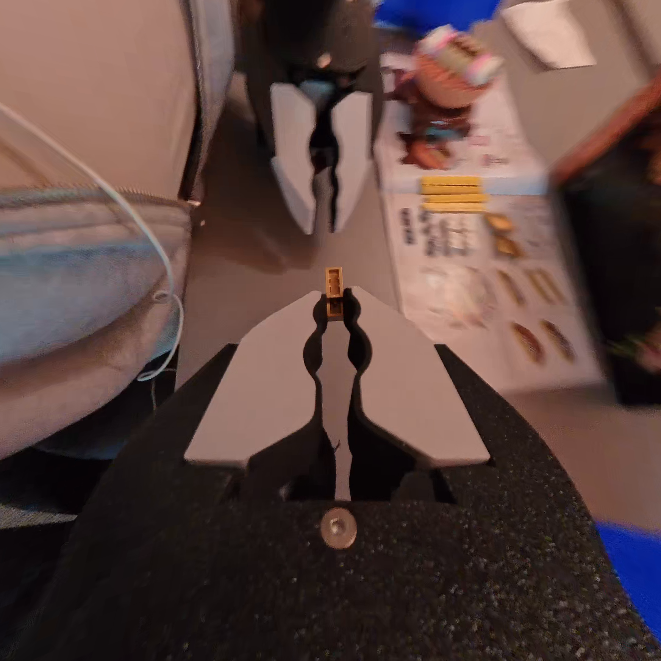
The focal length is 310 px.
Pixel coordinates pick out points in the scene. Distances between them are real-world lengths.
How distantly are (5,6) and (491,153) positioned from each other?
0.362 metres

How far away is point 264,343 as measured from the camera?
0.096m

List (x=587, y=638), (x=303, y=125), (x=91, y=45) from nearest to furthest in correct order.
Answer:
(x=587, y=638) → (x=91, y=45) → (x=303, y=125)

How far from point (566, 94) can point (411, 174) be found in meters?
0.275

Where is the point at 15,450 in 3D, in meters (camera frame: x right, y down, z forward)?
(-0.159, 0.060, 0.164)

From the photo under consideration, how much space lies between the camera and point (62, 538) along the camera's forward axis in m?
0.213

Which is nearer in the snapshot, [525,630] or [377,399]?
[525,630]

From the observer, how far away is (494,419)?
0.071 metres

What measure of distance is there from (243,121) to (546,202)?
0.322 meters

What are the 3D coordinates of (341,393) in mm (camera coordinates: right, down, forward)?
(9, 47, 235)

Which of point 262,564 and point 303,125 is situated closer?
point 262,564

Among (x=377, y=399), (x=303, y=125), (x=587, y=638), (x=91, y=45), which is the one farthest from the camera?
(x=303, y=125)

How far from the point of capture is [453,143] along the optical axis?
313 mm

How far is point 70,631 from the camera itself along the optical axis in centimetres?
4.3

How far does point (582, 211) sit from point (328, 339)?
28.7cm

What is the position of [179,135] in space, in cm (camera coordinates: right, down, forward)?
(-7.7, -10.1, 15.5)

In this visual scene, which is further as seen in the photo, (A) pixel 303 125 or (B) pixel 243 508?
(A) pixel 303 125

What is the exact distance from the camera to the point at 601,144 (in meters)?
0.270

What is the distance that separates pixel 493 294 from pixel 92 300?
287 millimetres

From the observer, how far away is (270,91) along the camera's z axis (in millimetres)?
184

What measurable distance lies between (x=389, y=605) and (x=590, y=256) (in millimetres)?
361

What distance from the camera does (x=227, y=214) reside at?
0.262 meters

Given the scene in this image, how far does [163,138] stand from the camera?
0.470ft
